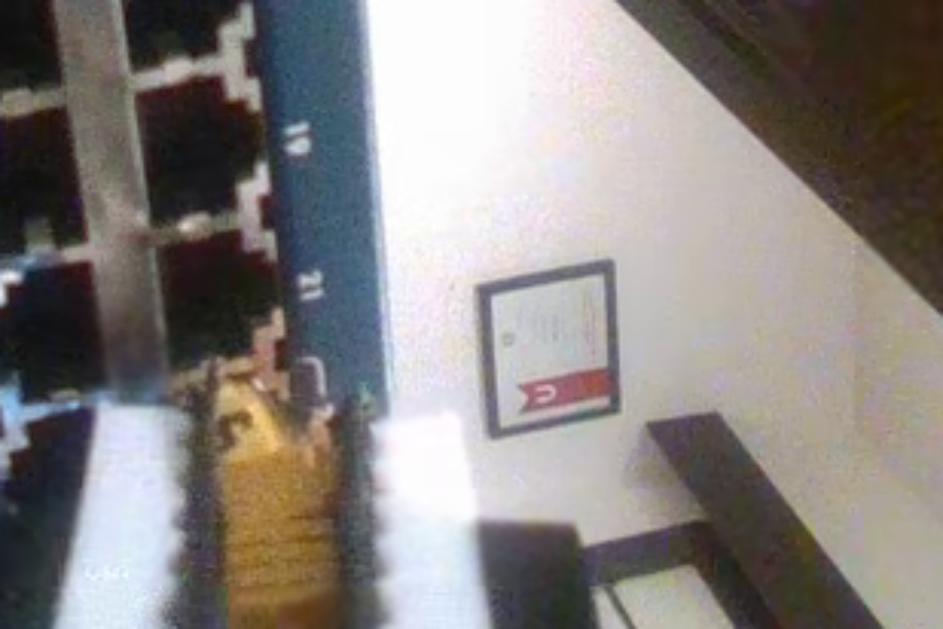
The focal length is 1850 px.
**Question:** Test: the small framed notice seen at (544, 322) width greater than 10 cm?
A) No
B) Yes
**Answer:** B

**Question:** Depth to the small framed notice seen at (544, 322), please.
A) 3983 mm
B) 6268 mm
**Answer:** A

